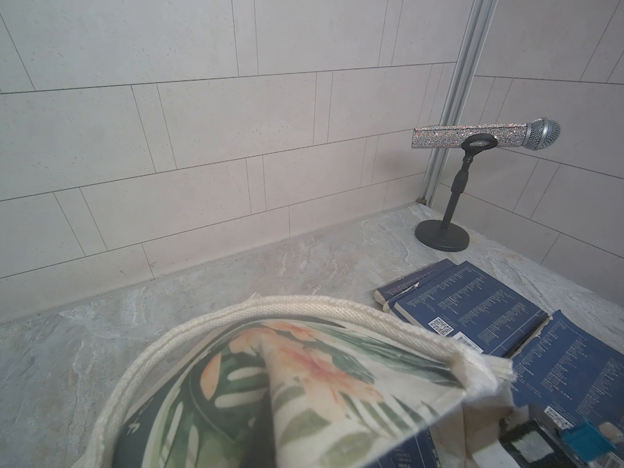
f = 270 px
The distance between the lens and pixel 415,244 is 0.646 metres.
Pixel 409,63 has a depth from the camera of 0.629 metres.
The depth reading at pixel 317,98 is 0.554 metres.
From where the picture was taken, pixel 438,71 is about 0.683 metres away.
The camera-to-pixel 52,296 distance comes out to 0.448 metres.
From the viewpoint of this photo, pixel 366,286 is 0.522 metres away.
